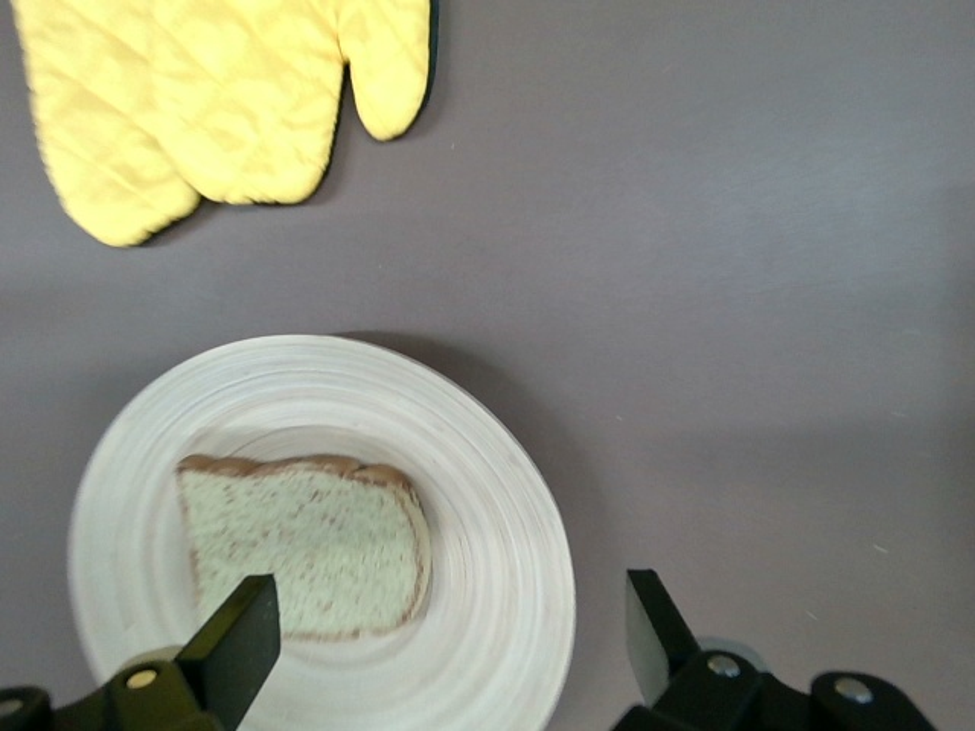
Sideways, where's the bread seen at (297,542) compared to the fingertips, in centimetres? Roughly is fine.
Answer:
Just about 10cm to the left.
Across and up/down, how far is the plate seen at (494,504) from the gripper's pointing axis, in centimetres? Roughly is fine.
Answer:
You'd move 1cm to the right and 4cm down.
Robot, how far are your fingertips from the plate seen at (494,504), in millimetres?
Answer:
About 166mm from the plate seen at (494,504).
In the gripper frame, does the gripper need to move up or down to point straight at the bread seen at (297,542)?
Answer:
Shift down.
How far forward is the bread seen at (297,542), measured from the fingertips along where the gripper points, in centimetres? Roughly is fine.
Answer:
It's 17cm.
